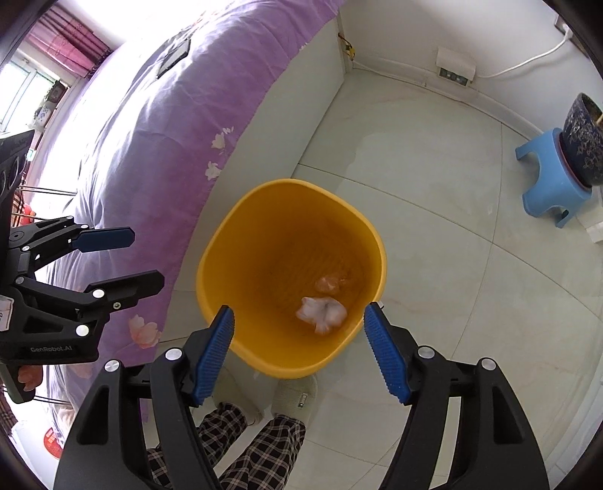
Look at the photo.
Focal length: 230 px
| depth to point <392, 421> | 19.3 in. |
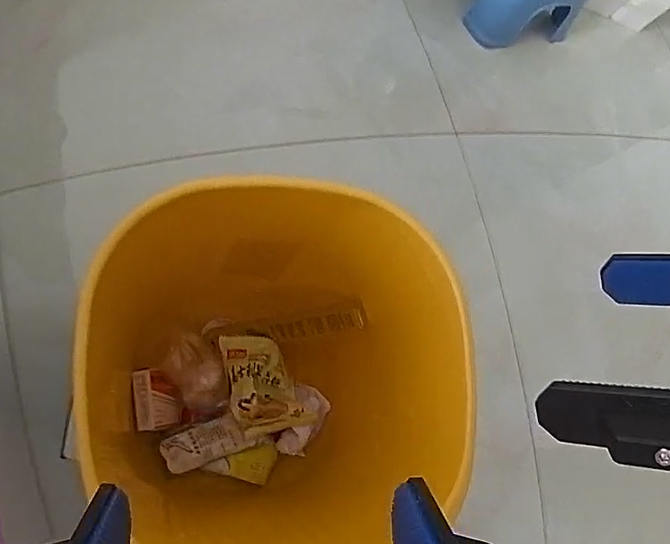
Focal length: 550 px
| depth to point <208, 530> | 13.0 in. |
